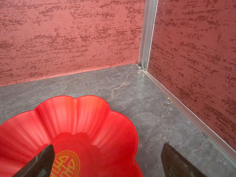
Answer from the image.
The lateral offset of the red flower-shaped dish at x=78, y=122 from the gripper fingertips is 0.06 meters to the left.
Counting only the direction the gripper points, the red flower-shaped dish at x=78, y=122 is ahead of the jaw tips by 0.13 meters.
